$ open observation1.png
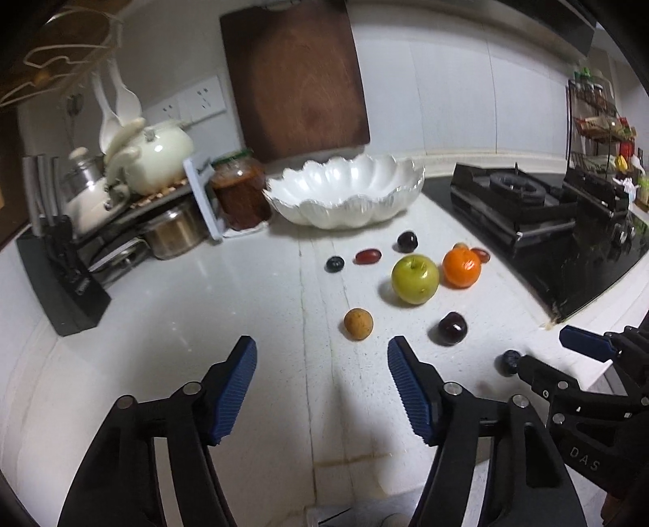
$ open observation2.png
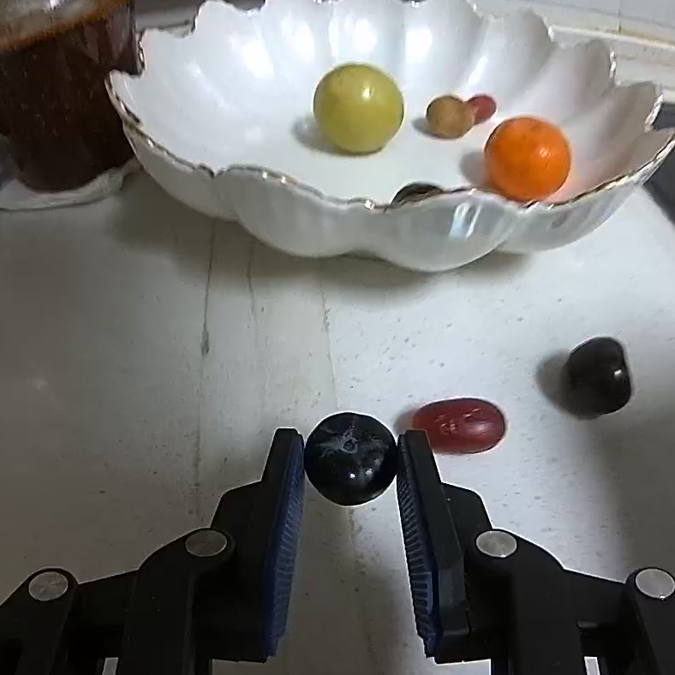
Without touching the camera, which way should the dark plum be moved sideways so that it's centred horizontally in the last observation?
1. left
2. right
1. left

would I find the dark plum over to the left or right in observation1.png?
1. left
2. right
2. right

